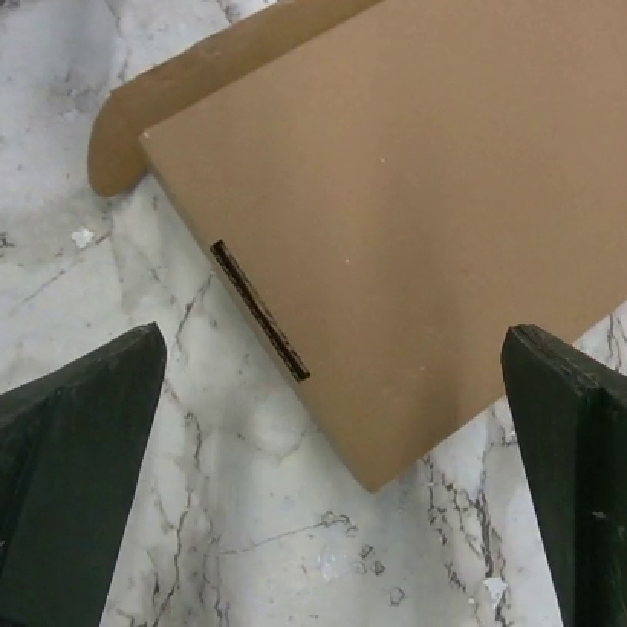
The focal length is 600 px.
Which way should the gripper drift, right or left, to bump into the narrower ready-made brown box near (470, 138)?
right
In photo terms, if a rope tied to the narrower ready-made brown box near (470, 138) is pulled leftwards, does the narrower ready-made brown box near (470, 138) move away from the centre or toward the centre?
toward the centre
